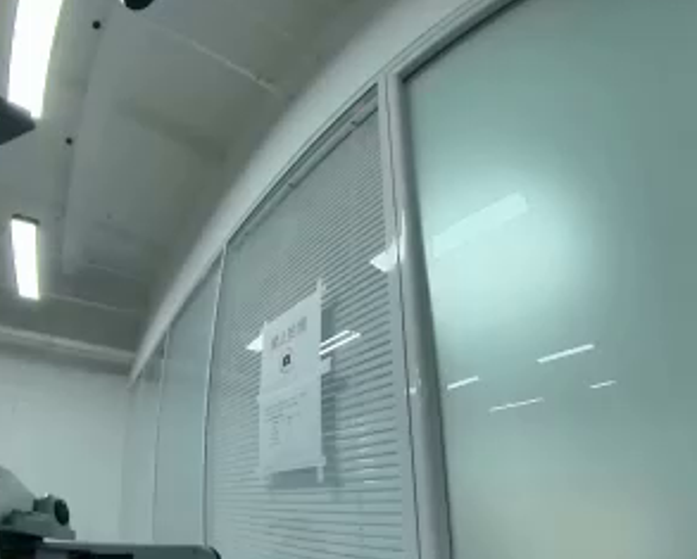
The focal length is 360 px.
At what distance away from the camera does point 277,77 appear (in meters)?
1.790

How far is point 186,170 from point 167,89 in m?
0.674

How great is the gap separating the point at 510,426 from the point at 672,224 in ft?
1.235

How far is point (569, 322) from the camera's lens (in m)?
0.456

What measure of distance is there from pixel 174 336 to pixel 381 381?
2060 mm

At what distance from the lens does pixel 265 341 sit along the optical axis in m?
1.102

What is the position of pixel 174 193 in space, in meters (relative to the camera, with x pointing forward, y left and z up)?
(2.991, 1.422, 0.747)

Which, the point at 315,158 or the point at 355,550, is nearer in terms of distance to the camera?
the point at 355,550

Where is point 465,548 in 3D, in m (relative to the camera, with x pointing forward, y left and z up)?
(0.428, -0.175, -0.409)

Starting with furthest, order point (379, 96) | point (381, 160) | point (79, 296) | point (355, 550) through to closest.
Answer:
point (79, 296) → point (379, 96) → point (381, 160) → point (355, 550)

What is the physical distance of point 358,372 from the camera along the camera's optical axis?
2.349ft

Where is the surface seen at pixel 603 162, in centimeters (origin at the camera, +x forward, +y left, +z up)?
(50.5, -39.3, 21.2)

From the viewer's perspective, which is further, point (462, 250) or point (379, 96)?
point (379, 96)

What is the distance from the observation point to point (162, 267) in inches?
144.33

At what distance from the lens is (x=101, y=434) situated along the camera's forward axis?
142.45 inches

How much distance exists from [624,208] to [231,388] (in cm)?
124.7

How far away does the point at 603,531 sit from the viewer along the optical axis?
11.78 inches

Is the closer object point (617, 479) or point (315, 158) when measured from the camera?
point (617, 479)

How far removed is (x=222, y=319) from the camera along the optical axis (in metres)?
1.538

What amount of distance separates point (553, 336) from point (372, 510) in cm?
43.9

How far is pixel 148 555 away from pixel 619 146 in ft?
2.423

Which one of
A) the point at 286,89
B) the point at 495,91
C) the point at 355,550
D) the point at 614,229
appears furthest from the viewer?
the point at 286,89

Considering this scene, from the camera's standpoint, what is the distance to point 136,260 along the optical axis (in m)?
3.597
